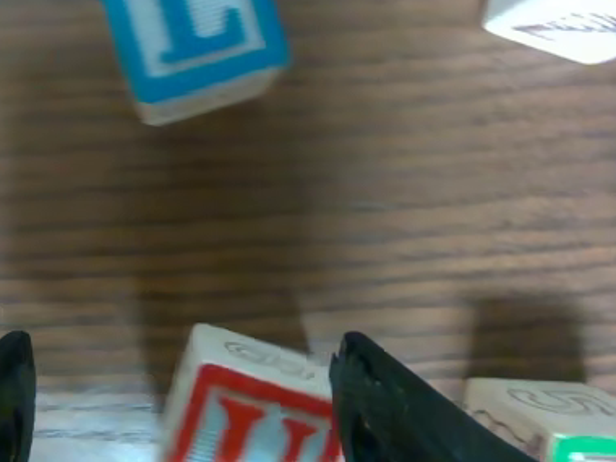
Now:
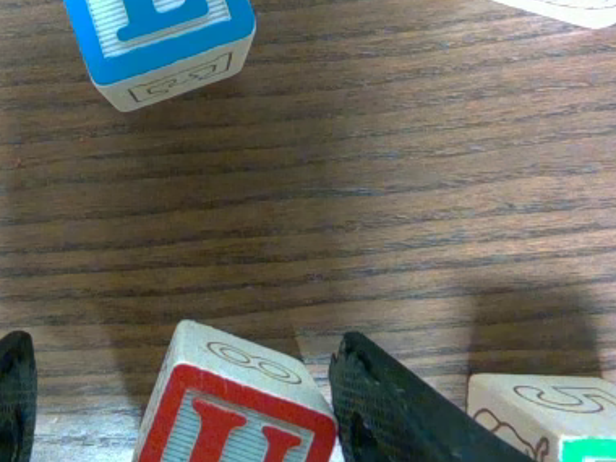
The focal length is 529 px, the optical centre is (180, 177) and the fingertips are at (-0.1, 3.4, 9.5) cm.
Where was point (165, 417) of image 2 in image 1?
[191, 412]
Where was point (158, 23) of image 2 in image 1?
[197, 48]
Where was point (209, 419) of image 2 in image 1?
[232, 412]
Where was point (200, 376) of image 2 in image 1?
[222, 374]
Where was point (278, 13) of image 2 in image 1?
[297, 39]
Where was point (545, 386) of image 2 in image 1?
[536, 390]
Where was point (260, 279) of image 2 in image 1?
[275, 286]
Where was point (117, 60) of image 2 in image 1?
[159, 81]
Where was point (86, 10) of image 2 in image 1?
[129, 32]
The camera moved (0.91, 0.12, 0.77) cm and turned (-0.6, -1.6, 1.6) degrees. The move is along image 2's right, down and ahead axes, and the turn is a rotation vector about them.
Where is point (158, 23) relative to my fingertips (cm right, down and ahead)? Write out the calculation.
Match in image 1: (197, 48)
Lens distortion: small
Without the rotation = (197, 48) rotated by (0.6, 1.6, -1.6) degrees = (208, 41)
Shift in x = 208 - 158 = 50 px
Pixels from centre = 208 - 180 = 28 px
Depth = (focal length × move right - pixels from centre × move ahead) / shift = (529 × 0.91 - 28 × 0.77) / 50 = (481.39 - 21.56) / 50 = 459.83 / 50 = 9.2 cm
Right of the camera = (x - centre x) × depth / focal length = (158 - 180) × 9.2 / 529 = -0.4 cm
Down from the camera = (y - centre y) × depth / focal length = (23 - 177) × 9.2 / 529 = -2.7 cm
From the fingertips = (right, down, depth) - fingertips = (-0.4, -2.7, 9.2) - (-0.1, 3.4, 9.5) = (-0.3, -6.1, -0.3) cm
Between the fingers? no
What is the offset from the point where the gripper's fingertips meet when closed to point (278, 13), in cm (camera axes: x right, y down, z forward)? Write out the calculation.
Match in image 1: (297, 39)
Lens distortion: small
Without the rotation = (297, 39) rotated by (0.6, 1.6, -1.6) degrees = (309, 29)
Shift in x = 309 - 278 = 31 px
Pixels from centre = 309 - 180 = 129 px
Depth = (focal length × move right - pixels from centre × move ahead) / shift = (529 × 0.91 - 129 × 0.77) / 31 = (481.39 - 99.33) / 31 = 382.06 / 31 = 12.3 cm
Right of the camera = (x - centre x) × depth / focal length = (278 - 180) × 12.3 / 529 = 2.3 cm
Down from the camera = (y - centre y) × depth / focal length = (13 - 177) × 12.3 / 529 = -3.8 cm
From the fingertips = (right, down, depth) - fingertips = (2.3, -3.8, 12.3) - (-0.1, 3.4, 9.5) = (2.4, -7.2, 2.8) cm
Between the fingers? no
